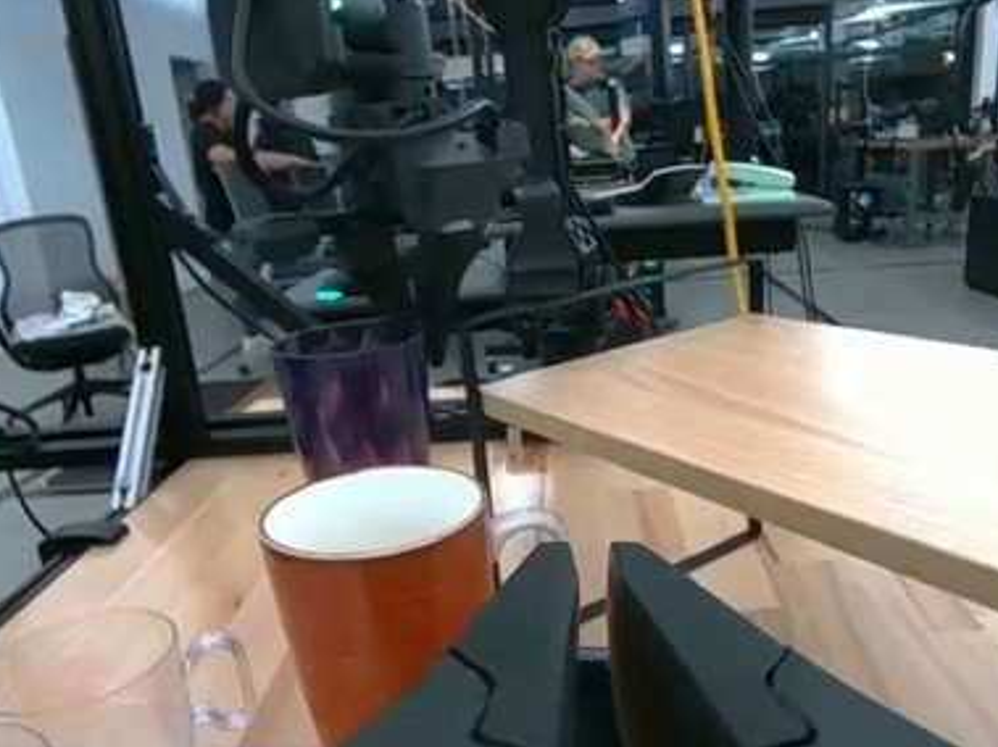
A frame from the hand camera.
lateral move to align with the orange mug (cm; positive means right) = -6.5
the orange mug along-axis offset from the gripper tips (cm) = 19.9
